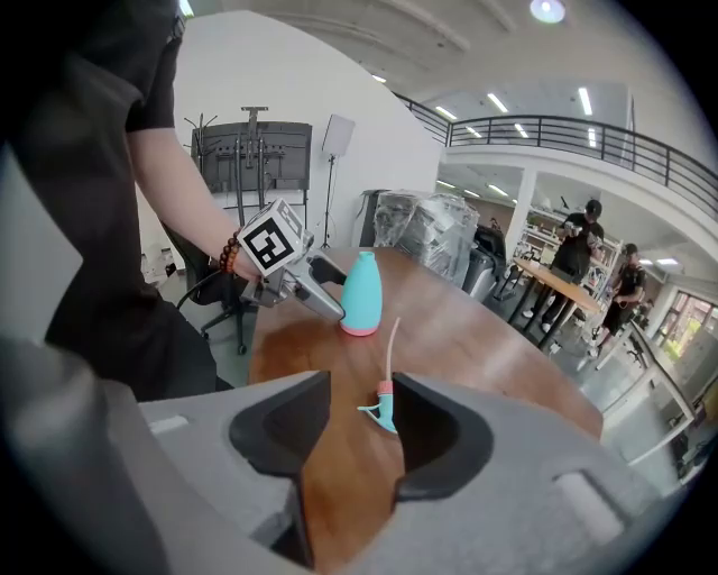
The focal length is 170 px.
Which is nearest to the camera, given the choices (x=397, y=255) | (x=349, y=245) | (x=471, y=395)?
(x=471, y=395)

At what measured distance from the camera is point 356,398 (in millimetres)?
203

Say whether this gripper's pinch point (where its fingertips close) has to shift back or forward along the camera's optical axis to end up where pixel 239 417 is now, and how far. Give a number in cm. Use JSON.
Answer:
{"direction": "back", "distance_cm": 5.9}

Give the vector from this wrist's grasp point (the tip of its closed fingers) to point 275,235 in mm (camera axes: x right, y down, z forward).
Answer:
(-97, -119, 82)

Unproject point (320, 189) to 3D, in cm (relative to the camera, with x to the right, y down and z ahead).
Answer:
(-45.2, -112.5, 170.2)

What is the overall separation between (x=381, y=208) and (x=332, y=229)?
3.543ft

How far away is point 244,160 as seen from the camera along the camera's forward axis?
1126 mm

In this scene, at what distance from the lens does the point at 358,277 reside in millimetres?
267

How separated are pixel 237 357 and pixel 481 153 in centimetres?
515.4

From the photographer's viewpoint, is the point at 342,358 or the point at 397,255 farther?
the point at 397,255

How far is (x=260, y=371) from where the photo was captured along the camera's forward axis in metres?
0.21

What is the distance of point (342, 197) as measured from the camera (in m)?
1.87

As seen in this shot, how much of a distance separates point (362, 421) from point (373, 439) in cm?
2.5

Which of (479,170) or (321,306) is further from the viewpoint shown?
(479,170)

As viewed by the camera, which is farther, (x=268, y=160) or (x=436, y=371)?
(x=268, y=160)

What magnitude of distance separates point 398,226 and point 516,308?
4.819 ft

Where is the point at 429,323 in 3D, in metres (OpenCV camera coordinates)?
(0.152, 0.076, 0.355)

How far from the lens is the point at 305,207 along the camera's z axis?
1702 millimetres

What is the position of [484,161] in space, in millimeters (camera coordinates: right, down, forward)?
(2668, -2778, 2628)

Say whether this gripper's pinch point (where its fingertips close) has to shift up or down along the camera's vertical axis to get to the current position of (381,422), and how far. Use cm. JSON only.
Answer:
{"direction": "down", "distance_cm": 10.6}

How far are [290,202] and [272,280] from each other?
178.2cm

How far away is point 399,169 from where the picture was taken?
6.738 feet

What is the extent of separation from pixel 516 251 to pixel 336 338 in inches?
156.25

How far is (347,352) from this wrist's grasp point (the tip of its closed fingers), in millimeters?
171

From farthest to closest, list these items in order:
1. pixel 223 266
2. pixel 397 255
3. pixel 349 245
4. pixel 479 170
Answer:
1. pixel 479 170
2. pixel 349 245
3. pixel 397 255
4. pixel 223 266

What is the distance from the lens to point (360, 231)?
1.87 m

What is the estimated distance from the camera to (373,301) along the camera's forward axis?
0.907ft
